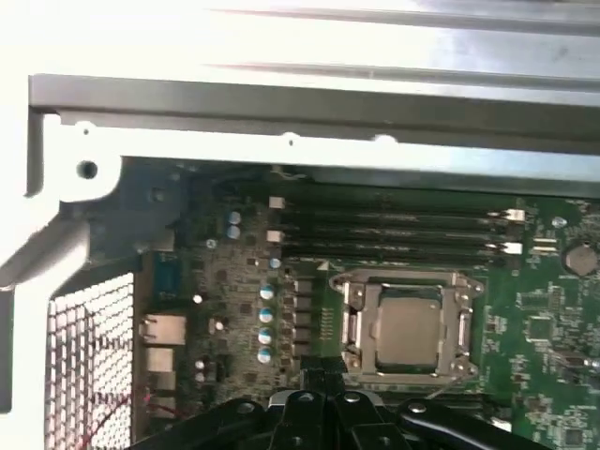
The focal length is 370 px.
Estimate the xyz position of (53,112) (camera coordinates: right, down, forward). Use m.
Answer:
(-0.062, -0.029, 0.092)

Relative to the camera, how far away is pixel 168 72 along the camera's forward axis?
10.14 inches

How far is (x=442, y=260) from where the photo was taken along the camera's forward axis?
0.247m

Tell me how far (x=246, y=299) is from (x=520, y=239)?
0.184 meters

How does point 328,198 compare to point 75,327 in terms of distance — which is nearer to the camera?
point 75,327

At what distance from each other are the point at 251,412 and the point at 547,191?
23.4cm

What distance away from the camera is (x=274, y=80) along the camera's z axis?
10.37 inches

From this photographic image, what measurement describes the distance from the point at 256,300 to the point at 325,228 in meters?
0.067

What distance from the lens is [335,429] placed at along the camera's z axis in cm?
10.9

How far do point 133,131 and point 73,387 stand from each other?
0.390 feet

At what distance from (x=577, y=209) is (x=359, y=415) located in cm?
23.6

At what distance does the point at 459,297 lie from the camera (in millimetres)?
244

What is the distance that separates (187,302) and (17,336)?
4.74 inches

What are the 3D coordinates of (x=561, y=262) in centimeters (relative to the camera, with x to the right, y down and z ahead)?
(17.8, 2.2, 25.0)

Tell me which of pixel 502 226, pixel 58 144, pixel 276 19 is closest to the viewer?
pixel 58 144

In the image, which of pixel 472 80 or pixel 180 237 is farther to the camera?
pixel 472 80

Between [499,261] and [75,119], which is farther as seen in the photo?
[499,261]

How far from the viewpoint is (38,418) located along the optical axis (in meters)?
0.129

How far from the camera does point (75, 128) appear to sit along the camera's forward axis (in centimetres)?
9.1

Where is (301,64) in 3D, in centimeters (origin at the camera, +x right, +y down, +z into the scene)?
(0.1, -11.8, 26.3)

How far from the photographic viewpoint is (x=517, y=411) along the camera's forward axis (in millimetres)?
255

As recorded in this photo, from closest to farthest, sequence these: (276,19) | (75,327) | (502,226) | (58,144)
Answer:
(58,144) < (75,327) < (502,226) < (276,19)

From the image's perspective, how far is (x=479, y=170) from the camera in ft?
0.310
